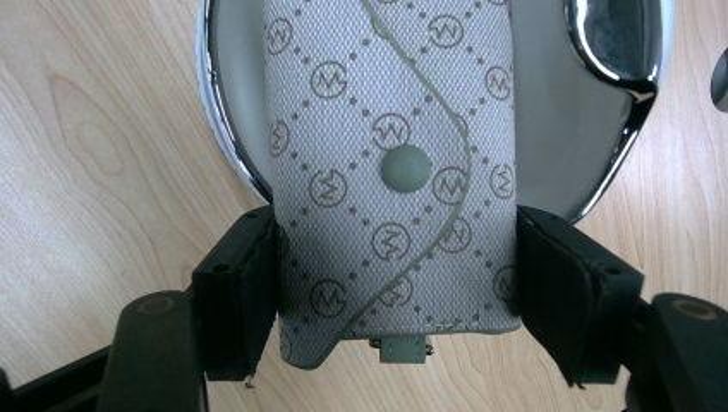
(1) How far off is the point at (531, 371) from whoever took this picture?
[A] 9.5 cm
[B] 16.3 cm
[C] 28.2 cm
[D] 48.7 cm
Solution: C
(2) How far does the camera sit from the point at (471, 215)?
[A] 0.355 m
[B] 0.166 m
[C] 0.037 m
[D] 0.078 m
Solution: D
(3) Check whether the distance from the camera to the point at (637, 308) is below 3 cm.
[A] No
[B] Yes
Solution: A
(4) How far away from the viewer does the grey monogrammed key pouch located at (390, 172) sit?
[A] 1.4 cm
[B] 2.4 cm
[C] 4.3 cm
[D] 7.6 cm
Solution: D
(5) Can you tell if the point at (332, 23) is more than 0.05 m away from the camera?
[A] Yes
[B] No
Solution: A
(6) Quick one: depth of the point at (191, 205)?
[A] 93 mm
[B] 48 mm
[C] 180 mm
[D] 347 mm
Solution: C
